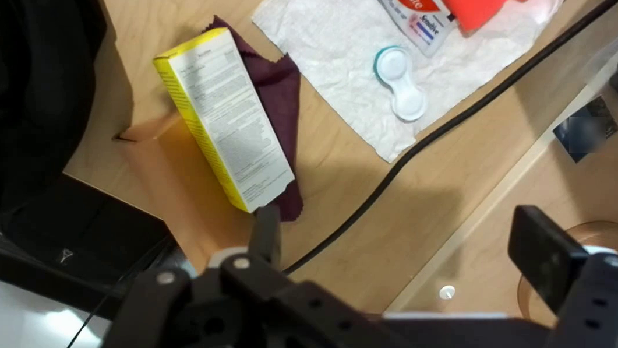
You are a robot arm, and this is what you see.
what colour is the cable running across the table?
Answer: black
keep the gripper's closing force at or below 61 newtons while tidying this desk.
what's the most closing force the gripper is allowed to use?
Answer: 61 newtons
Find the depth of the point at (418, 12). Reply in plain English.
Answer: The depth of the point at (418, 12) is 0.342 metres.
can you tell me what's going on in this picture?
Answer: it's a view down past a black gripper at a wooden surface with a box on a dark cloth, a white paper towel with small items on it, and a cable running across.
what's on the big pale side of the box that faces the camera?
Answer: it's covered in lots of small printed text.
